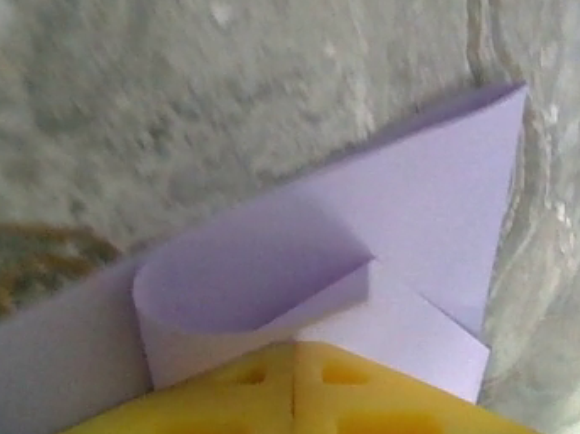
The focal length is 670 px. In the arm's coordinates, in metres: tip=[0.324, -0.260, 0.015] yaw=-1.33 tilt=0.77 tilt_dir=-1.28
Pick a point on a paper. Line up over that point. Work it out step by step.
Paper: at (252, 291)
Going straight down, the gripper lands at: (279, 373)
Offset right in the picture ≈ -0.005 m
Offset up in the picture ≈ 0.018 m
Picture right, in the arm's axes = (cos(yaw), sin(yaw)) = (cos(-1.33), sin(-1.33)) = (0.238, -0.971)
Picture up, in the arm's axes = (-sin(yaw), cos(yaw)) = (0.971, 0.238)
Move = offset right * picture right + offset up * picture up = -0.005 * (0.238, -0.971) + 0.018 * (0.971, 0.238) = (0.016, 0.009) m
New position = tip + move = (0.324, -0.260) + (0.016, 0.009) = (0.340, -0.251) m
Length of the move = sqrt(0.016^2 + 0.009^2) = 0.018 m
Already lined up (within 0.02 m)? 0.018 < 0.02, so yes
